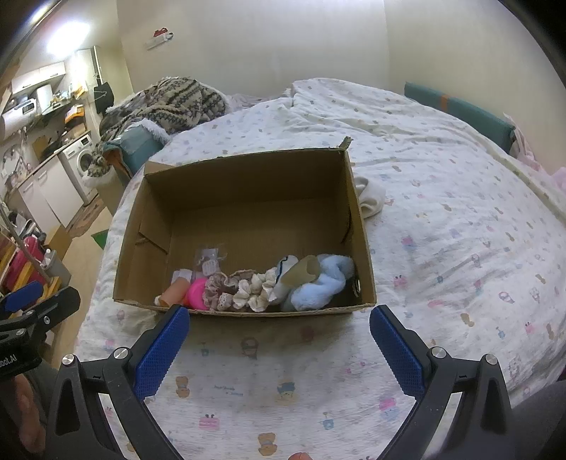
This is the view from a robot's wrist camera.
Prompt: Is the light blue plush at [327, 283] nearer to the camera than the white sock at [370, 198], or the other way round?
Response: Pretty sure it's the light blue plush.

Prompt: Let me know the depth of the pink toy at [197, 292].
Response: I'd say 250 millimeters.

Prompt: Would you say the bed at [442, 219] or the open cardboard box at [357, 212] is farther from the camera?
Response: The bed lies farther out.

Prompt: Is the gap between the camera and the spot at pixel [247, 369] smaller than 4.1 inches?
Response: No.

